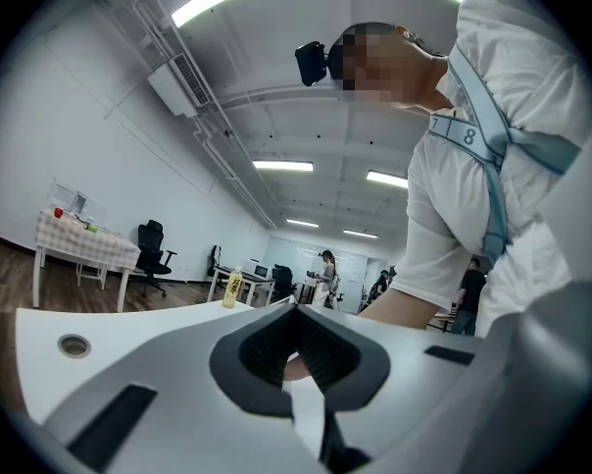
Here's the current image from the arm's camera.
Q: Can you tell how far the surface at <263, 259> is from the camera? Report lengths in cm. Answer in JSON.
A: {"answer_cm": 577}
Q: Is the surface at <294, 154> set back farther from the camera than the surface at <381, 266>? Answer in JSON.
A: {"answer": false}
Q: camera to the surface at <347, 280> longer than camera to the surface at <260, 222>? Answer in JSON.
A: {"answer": false}
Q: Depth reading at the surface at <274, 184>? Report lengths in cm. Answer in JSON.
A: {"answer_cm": 483}
